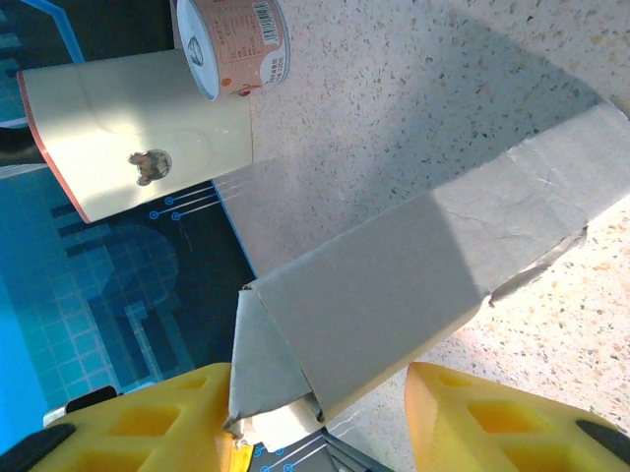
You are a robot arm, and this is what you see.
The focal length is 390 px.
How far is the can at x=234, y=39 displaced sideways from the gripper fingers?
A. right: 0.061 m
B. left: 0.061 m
B

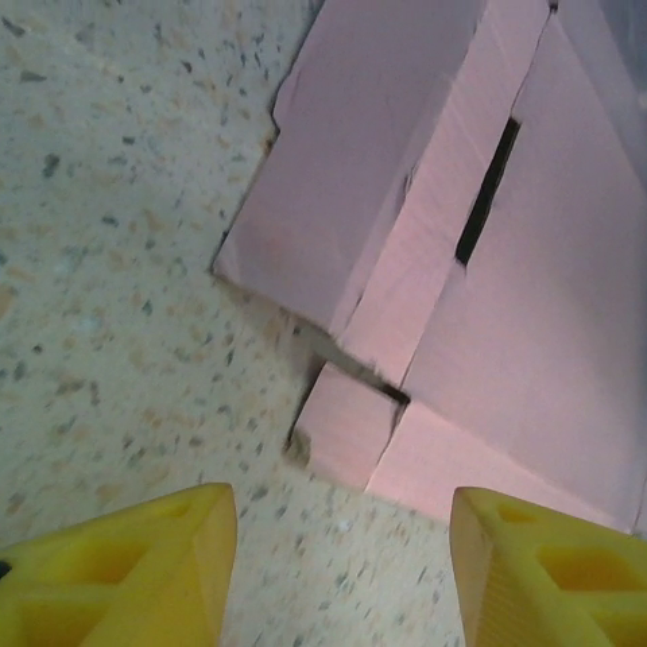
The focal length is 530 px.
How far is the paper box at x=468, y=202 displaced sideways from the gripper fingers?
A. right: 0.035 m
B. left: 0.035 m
A

